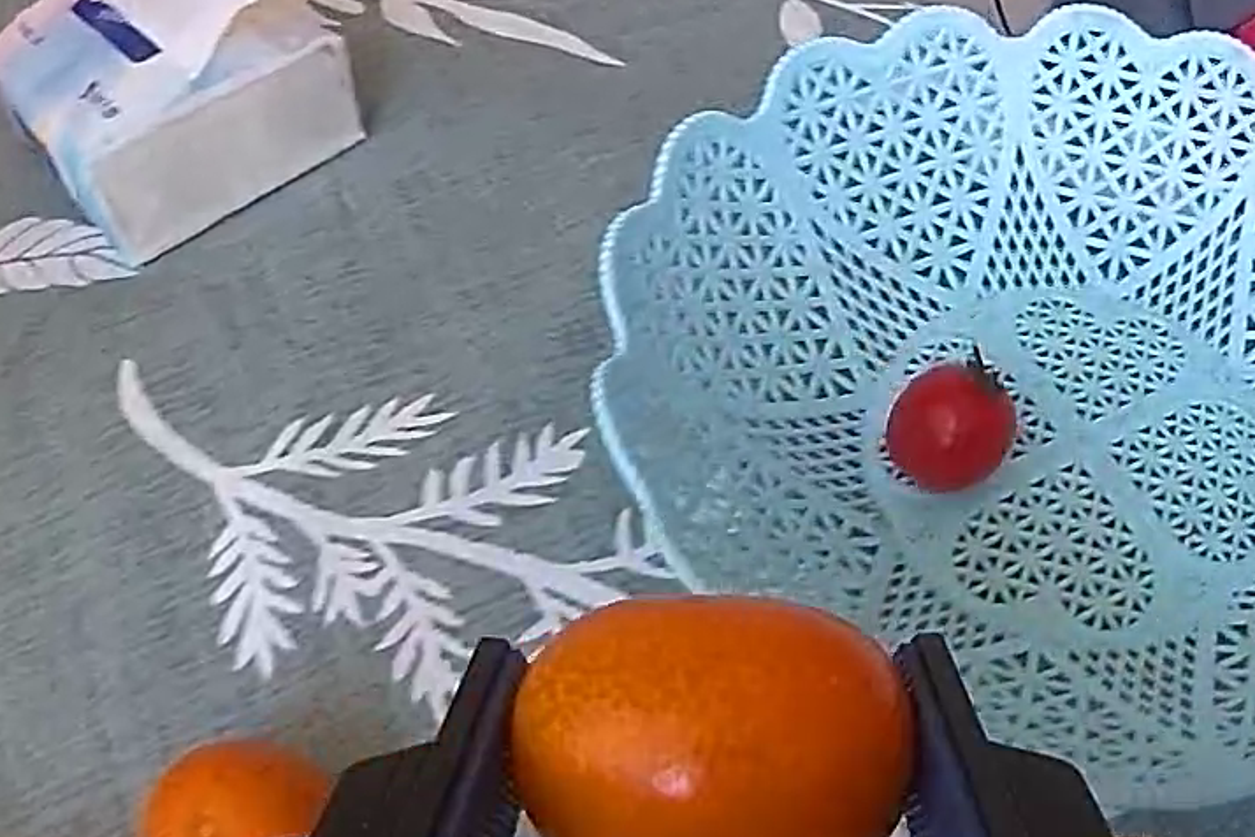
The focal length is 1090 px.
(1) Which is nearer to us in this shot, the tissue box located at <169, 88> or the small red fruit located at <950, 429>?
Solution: The small red fruit.
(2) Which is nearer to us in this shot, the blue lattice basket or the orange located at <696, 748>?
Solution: The orange.
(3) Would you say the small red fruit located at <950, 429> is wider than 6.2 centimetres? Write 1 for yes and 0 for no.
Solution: 0
